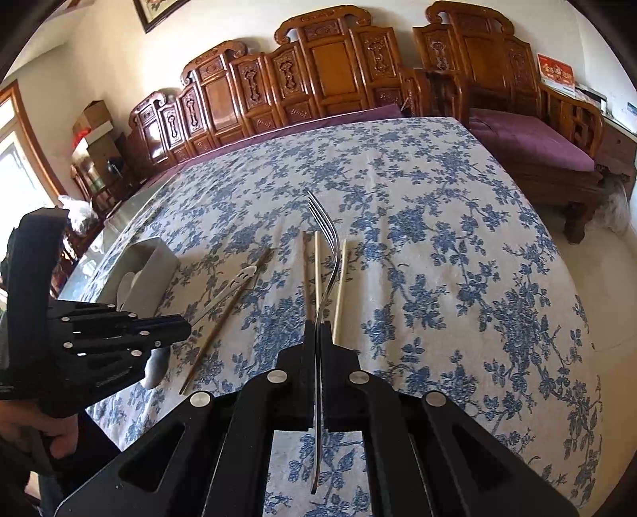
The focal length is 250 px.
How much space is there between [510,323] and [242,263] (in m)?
0.31

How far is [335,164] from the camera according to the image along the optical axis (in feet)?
1.42

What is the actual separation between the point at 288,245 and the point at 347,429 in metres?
0.26

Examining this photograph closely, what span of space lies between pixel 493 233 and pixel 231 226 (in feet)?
1.25

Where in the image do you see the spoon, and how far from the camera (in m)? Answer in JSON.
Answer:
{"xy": [243, 276], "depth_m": 0.296}

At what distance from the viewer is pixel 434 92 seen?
63.7cm

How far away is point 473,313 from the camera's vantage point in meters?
0.18

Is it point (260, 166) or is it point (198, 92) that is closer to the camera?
point (260, 166)

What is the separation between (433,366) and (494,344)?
59 millimetres

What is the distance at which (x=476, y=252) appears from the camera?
0.23 metres

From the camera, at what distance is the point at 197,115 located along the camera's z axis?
1.24m

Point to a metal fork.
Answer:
[323, 223]

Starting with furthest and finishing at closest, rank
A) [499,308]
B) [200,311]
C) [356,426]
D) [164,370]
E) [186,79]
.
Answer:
[186,79], [200,311], [164,370], [499,308], [356,426]

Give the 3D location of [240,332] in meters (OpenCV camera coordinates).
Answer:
(-0.081, 0.067, 0.242)

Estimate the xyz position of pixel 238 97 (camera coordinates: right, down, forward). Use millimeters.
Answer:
(-466, -1012, 1134)

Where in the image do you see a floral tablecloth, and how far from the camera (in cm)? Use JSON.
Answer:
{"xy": [438, 259], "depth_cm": 23.4}

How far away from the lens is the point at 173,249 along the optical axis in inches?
15.73

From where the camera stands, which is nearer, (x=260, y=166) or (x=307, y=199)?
(x=307, y=199)

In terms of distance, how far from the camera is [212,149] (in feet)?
4.52

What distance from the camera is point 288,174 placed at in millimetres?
458
